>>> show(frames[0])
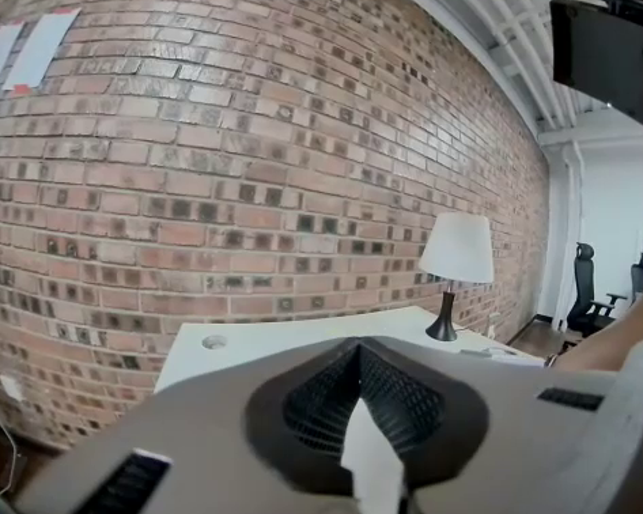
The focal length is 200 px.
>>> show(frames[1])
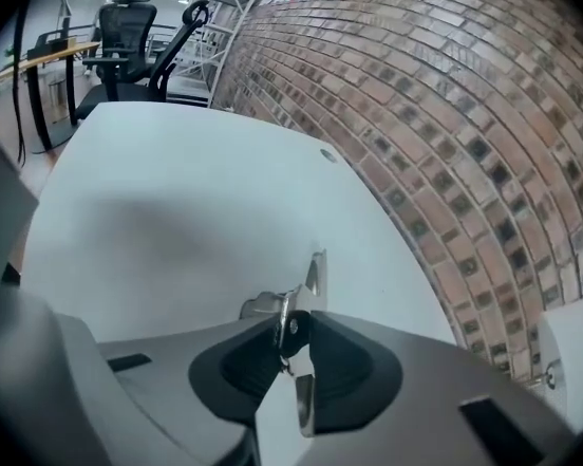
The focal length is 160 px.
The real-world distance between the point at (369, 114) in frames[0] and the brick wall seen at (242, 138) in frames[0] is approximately 41.6 centimeters.
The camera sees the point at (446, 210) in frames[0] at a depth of 79.0 centimeters.
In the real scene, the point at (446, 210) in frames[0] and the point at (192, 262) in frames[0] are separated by 95.3 centimeters, point to point.
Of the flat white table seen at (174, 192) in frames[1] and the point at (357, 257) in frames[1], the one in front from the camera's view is the flat white table seen at (174, 192) in frames[1].
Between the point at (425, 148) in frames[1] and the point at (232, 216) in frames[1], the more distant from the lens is the point at (425, 148) in frames[1].
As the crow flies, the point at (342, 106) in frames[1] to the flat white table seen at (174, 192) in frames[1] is 54.8 centimeters.
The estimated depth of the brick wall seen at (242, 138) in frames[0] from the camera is 46.3 centimeters.
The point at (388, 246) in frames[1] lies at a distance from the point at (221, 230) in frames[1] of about 30.1 centimeters.
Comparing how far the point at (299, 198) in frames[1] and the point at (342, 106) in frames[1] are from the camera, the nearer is the point at (299, 198) in frames[1].
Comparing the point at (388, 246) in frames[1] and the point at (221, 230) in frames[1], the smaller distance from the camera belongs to the point at (221, 230) in frames[1].
